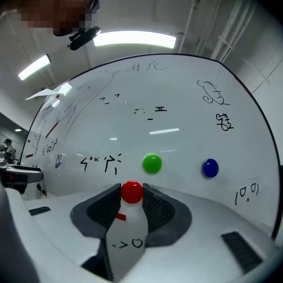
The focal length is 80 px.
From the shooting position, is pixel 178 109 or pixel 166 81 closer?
pixel 178 109

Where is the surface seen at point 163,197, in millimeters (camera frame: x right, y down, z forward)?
(21, 51, 68)

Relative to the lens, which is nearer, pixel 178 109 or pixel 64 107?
pixel 178 109

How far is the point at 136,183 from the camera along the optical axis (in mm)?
106

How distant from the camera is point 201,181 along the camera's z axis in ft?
0.359

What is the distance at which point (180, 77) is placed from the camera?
0.204 meters

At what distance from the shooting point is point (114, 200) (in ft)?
0.278

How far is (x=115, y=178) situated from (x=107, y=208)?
6.1cm

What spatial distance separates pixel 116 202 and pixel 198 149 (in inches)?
5.81

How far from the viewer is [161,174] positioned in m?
0.122

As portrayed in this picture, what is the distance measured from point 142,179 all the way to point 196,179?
8.4cm

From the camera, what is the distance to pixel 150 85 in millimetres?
200

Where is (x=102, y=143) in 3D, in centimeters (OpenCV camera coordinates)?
(-7.7, 0.3, 15.4)

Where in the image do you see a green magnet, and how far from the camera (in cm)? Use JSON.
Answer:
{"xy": [152, 163], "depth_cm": 12.3}

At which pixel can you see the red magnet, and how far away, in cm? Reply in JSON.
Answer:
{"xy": [131, 192], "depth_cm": 10.3}

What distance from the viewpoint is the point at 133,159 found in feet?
0.444

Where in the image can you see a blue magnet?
(210, 168)

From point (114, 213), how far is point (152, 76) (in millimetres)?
326

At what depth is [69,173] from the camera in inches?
5.42

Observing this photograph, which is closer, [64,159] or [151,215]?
[151,215]
